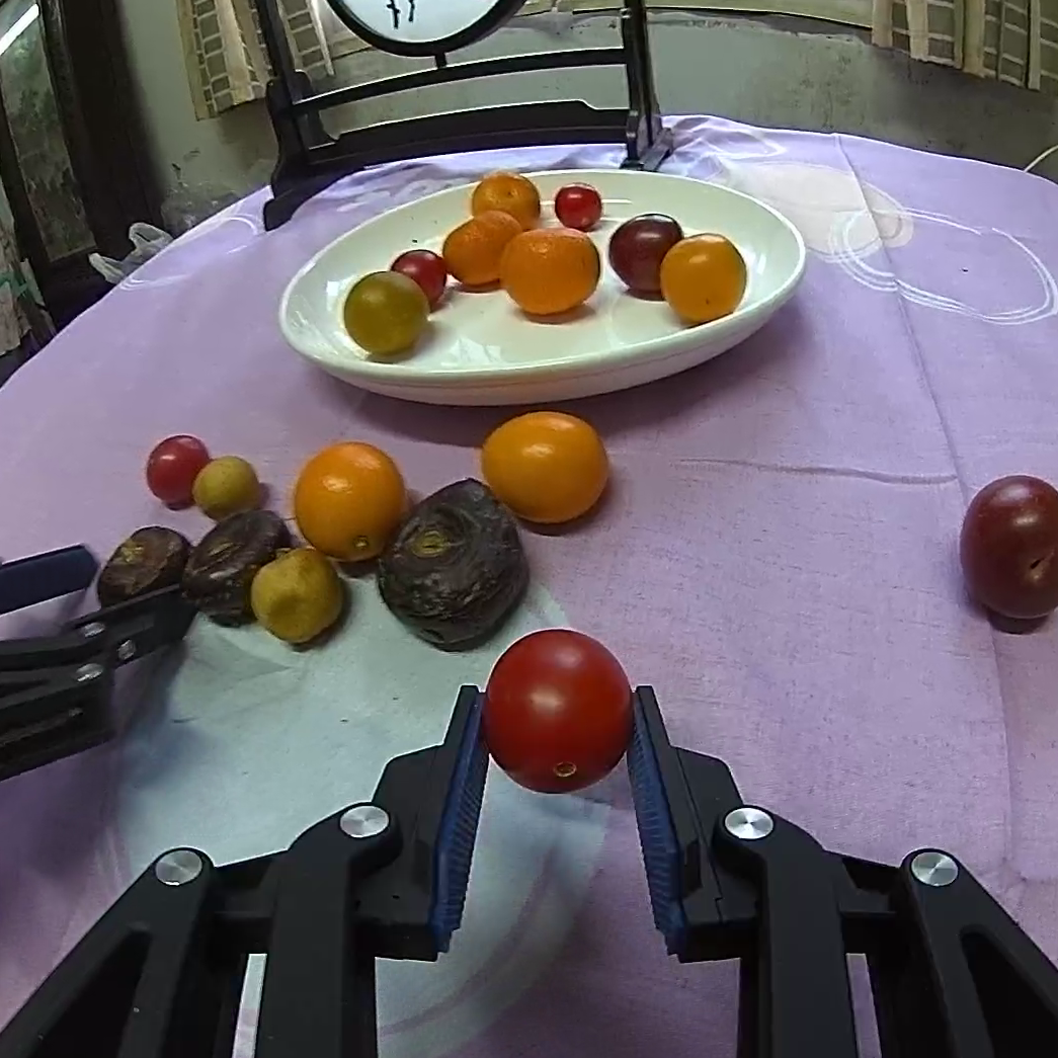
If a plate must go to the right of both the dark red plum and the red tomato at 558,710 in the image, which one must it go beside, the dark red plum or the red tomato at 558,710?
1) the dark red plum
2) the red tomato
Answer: 1)
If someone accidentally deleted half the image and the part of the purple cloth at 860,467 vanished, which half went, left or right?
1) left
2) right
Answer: 2)
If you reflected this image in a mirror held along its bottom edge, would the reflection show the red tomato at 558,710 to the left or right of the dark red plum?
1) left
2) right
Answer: 1)
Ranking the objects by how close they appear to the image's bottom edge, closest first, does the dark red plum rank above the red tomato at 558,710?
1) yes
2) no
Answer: 2)
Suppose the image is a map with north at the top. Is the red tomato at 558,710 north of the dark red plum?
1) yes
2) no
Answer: 2)
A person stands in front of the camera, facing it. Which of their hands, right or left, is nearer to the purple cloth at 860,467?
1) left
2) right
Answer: 1)
